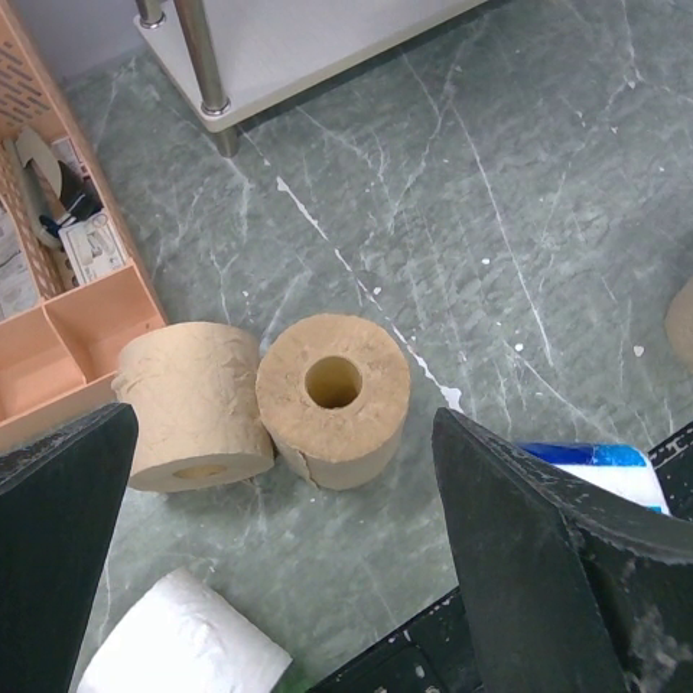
### In a NumPy image array indexed as img[row, col] with row 0 at the top, is the row index of the white roll near (182,641) larger than that of the tan roll near (185,376)? Format: JSON
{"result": "yes"}

### For 'the gripper does not have the tan roll near (185,376) on its ___ side' to be accurate in the camera view, which word goes in the blank, left or right? Format: JSON
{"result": "right"}

